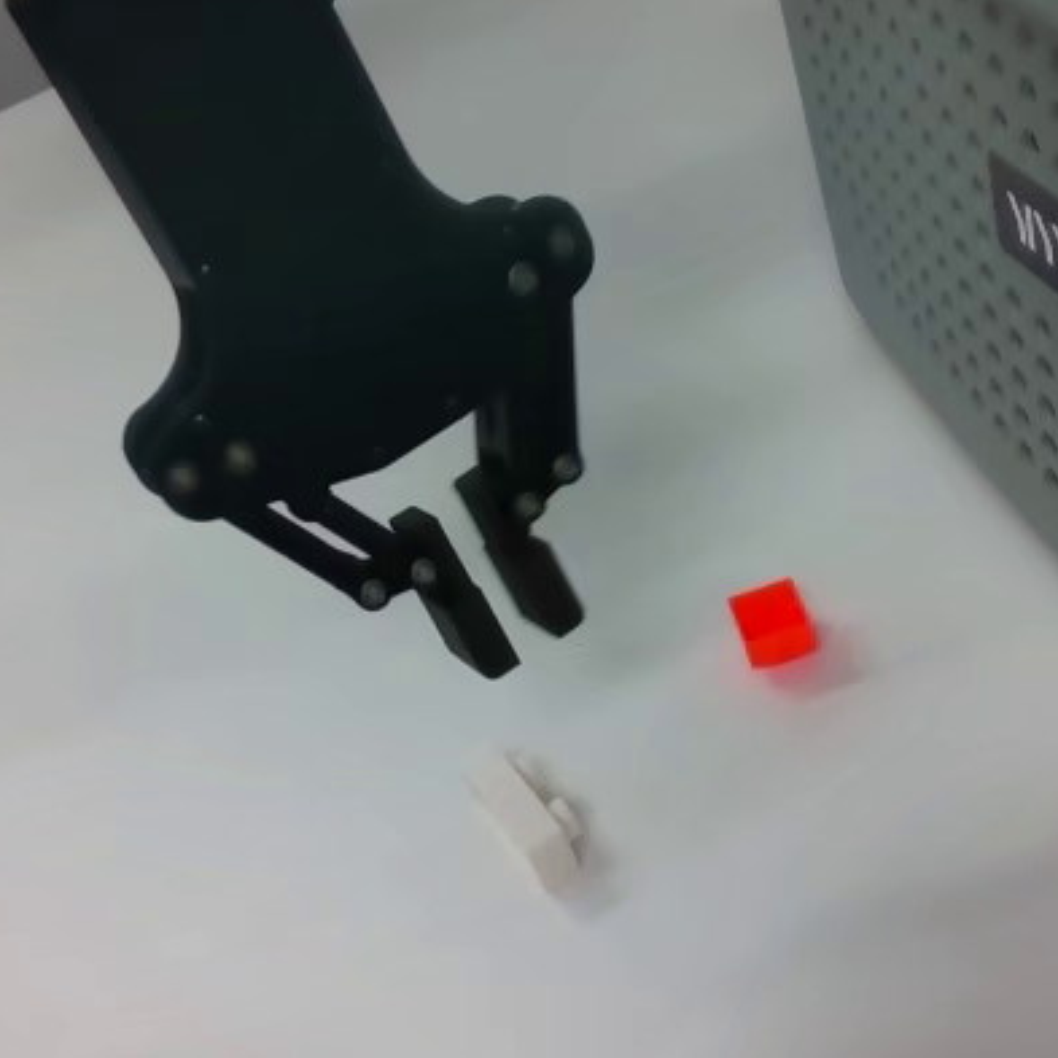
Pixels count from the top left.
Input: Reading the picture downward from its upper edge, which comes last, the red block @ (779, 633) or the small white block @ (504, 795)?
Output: the small white block
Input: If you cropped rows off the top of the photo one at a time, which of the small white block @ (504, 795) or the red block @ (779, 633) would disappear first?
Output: the red block
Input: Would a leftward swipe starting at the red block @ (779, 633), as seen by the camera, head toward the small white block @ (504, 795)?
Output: yes
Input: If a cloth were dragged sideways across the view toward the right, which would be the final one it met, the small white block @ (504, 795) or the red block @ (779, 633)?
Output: the red block
